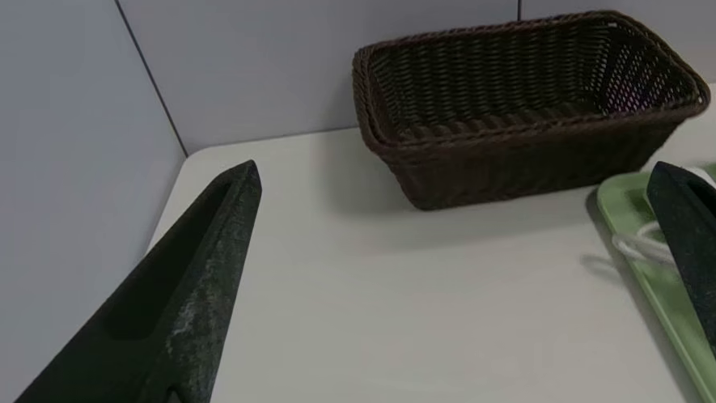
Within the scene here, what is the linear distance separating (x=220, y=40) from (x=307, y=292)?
0.941 ft

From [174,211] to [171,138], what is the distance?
10.3 centimetres

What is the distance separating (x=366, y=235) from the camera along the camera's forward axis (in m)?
0.481

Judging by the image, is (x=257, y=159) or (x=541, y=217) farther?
(x=257, y=159)

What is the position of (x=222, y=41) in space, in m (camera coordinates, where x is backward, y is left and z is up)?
(-0.557, 0.140, 0.168)

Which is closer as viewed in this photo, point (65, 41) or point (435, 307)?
point (435, 307)

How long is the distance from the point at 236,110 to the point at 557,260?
1.278 ft

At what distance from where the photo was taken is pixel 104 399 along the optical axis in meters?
0.068

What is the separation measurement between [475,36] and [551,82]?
0.103 metres

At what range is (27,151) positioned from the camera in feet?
1.269

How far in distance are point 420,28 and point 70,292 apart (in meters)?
0.399

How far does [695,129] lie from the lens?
1.682 ft

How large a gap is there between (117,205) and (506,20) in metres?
0.423

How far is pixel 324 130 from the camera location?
0.628m

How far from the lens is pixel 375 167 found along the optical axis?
554 mm

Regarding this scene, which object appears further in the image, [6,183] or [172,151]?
[172,151]

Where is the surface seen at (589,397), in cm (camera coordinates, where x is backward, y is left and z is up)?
(-33.3, -15.3, -12.9)

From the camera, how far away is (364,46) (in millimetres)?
559

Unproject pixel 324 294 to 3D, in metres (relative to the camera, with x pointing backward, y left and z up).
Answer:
(-0.439, 0.026, -0.077)

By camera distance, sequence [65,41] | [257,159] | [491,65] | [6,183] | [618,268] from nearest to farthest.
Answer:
[6,183]
[618,268]
[65,41]
[491,65]
[257,159]

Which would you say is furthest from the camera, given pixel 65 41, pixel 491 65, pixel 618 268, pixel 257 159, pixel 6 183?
pixel 257 159

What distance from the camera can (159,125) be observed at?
586 mm

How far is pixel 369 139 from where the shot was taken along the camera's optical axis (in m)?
0.414
